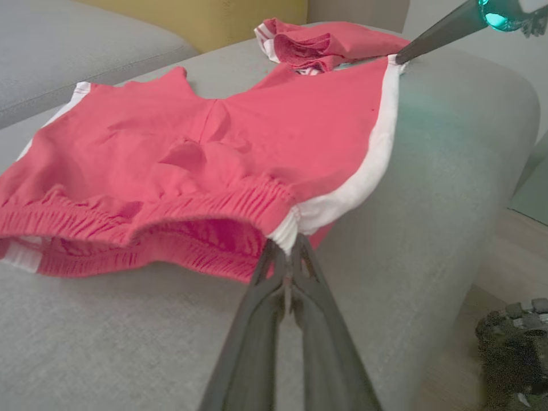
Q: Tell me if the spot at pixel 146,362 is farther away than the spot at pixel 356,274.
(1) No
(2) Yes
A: 1
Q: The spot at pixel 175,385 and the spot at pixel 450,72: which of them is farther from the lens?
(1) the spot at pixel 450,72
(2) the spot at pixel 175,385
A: 1
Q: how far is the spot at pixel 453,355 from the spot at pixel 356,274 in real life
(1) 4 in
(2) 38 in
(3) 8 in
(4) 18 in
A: 4
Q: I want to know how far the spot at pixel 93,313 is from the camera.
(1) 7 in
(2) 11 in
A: 1
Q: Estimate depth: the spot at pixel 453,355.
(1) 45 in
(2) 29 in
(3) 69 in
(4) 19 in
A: 4
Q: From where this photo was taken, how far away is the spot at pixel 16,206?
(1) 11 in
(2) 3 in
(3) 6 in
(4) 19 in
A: 3
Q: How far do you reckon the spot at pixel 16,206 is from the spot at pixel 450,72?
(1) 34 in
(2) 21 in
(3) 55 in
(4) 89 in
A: 2
